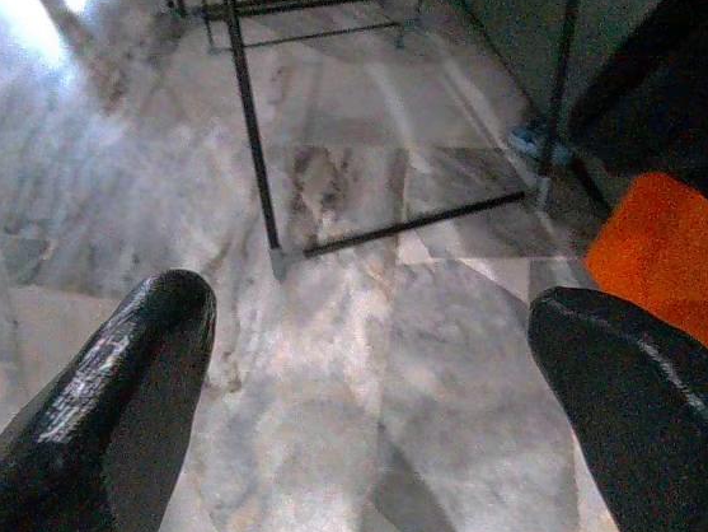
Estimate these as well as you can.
depth order pixel x=104, y=364 vs pixel x=366, y=225 - farther: pixel x=366, y=225
pixel x=48, y=402 depth value (cm): 6.0
depth order pixel x=659, y=437 vs pixel x=59, y=298 - farther: pixel x=59, y=298
sensor-to-pixel x=365, y=232 distance (cm): 98.2
pixel x=505, y=335 depth from viewpoint (cm): 88.7
d(pixel x=366, y=225, pixel x=59, y=298) (cm): 54.6
